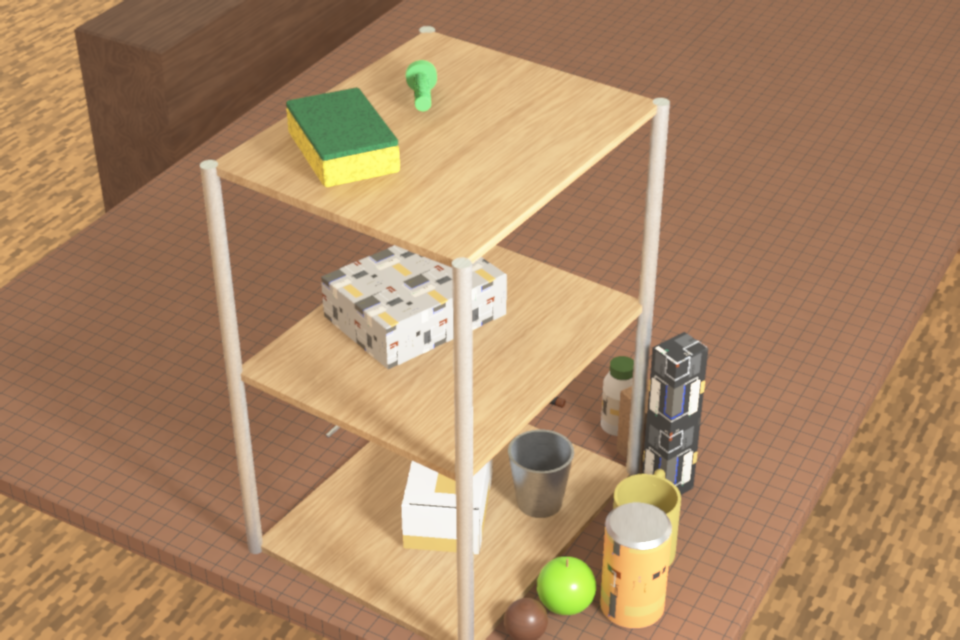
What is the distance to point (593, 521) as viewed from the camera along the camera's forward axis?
5.656 ft

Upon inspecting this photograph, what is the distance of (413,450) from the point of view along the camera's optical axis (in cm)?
144.8

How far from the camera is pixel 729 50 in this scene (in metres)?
2.653

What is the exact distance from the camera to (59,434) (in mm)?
1845

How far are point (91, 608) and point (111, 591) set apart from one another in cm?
4.8

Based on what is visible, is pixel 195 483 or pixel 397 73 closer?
pixel 397 73

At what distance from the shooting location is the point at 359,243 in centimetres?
217.4

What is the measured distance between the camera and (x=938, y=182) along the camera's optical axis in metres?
2.303

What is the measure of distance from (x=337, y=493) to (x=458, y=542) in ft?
1.061

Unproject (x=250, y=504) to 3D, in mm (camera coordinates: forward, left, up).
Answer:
(1641, 243, -195)

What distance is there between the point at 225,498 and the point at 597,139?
627 mm

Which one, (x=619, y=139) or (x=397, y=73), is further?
(x=397, y=73)

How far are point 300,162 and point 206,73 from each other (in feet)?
4.417

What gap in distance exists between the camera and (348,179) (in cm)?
137.4

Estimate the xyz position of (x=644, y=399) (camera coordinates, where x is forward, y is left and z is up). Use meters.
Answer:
(1.709, -0.181, -0.088)

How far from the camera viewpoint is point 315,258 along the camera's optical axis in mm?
2144

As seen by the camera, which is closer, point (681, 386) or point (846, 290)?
point (681, 386)
